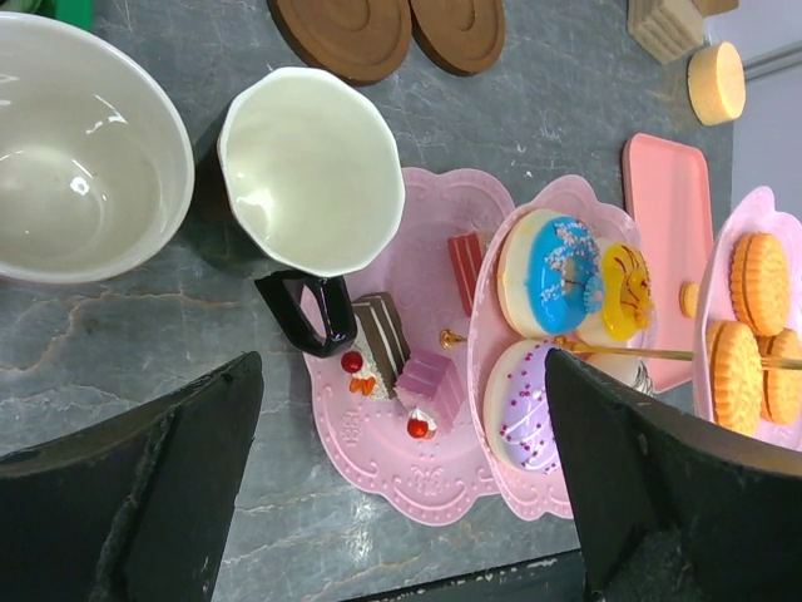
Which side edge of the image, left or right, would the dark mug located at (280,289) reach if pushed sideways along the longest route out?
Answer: right
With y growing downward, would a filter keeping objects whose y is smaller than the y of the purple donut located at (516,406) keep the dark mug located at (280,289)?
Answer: yes
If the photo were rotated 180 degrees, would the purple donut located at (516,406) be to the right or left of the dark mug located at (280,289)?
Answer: left
